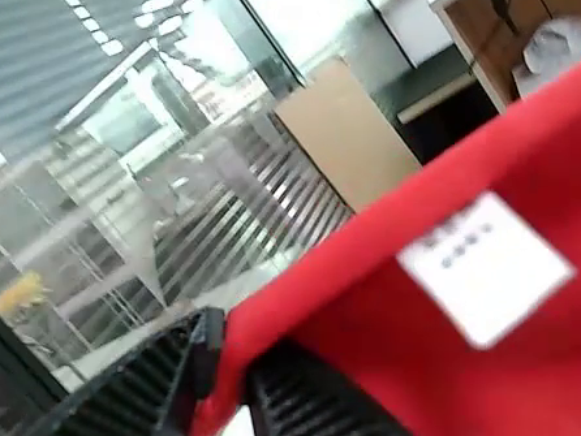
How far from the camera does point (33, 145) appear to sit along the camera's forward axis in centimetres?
88.6

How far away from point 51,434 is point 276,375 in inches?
1.61

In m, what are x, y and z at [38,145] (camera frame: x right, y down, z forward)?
(-0.391, -0.113, 0.896)

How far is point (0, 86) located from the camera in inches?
34.71

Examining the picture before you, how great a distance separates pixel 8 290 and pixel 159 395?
0.744 metres

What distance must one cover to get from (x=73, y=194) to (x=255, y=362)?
2.838ft

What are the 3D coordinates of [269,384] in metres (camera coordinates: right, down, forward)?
(-0.004, 0.030, 0.107)

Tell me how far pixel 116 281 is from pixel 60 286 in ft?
0.336

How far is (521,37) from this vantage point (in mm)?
1640

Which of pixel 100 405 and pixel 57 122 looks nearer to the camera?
pixel 100 405

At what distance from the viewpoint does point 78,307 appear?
0.835 metres

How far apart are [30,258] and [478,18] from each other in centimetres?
134.8

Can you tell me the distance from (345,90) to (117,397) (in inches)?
62.96

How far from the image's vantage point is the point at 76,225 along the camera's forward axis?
89.0cm

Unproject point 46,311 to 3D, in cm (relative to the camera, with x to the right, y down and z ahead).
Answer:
(-33.3, 12.8, 78.8)

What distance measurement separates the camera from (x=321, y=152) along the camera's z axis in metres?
1.544

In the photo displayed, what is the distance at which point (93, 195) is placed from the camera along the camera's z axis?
94.3 centimetres

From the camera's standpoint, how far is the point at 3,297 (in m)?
0.745

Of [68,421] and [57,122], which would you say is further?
[57,122]

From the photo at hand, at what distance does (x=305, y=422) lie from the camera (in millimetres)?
95
